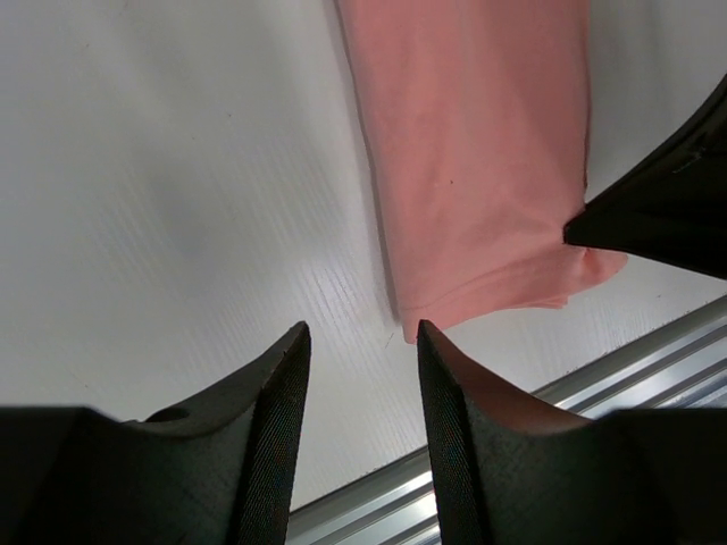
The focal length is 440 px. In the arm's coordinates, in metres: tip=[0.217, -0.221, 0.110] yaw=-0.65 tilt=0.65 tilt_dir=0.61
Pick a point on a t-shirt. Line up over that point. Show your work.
T-shirt: at (477, 170)
Spot straight below the gripper: (316, 260)
Error right in the picture ≈ 0.085 m
Error up in the picture ≈ 0.047 m
Picture right, in the arm's axes = (cos(yaw), sin(yaw)) = (cos(-0.65), sin(-0.65)) = (0.796, -0.605)
Picture up, in the arm's axes = (-sin(yaw), cos(yaw)) = (0.605, 0.796)
Move = error right × picture right + error up × picture up = 0.085 × (0.796, -0.605) + 0.047 × (0.605, 0.796) = (0.096, -0.014) m
Goal = tip + move = (0.217, -0.221) + (0.096, -0.014) = (0.313, -0.235) m
Length of the move = √(0.096² + (-0.014)²) = 0.097 m
Already lined up (within 0.02 m)? 0.097 ≥ 0.02, so no
